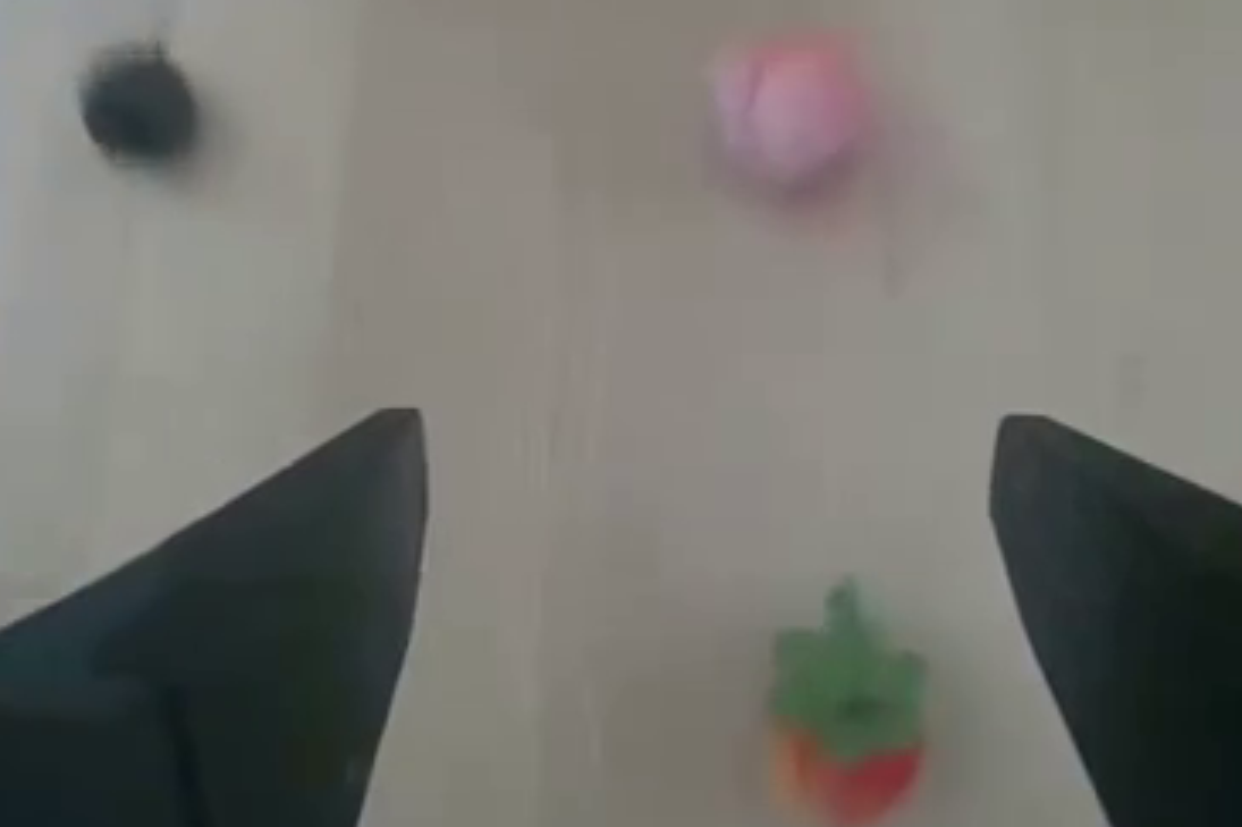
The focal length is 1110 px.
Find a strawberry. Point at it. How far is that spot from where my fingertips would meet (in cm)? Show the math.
Where the fingertips would meet: at (710, 503), depth ≈ 10.9 cm
Strawberry: at (845, 675), depth ≈ 18.2 cm
Forward = object depth - fingertip depth = 18.2 - 10.9 = 7.3 cm
Right of the fingertips ≈ 3.0 cm
Down from the fingertips ≈ 4.1 cm
Straight-line distance = √(forward² + right² + down²) = √(7.3² + 3.0² + 4.1²) = 8.9 cm
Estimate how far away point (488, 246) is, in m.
0.229
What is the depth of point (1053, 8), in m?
0.226
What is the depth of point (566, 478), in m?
0.210
